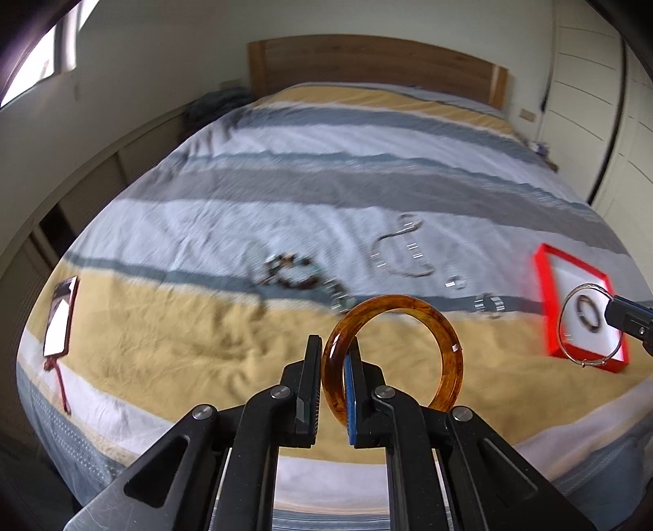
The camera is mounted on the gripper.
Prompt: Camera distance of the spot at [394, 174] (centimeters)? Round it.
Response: Somewhere near 51 centimeters.

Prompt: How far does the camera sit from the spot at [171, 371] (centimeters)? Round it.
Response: 22 centimeters from the camera.

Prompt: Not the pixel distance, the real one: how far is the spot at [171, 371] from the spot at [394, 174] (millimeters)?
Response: About 538 millimeters.

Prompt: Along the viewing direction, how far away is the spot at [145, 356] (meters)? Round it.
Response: About 0.22 meters.

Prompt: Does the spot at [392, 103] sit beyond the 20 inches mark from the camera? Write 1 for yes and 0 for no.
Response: 1

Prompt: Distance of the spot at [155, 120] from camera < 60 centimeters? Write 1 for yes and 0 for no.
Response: 0

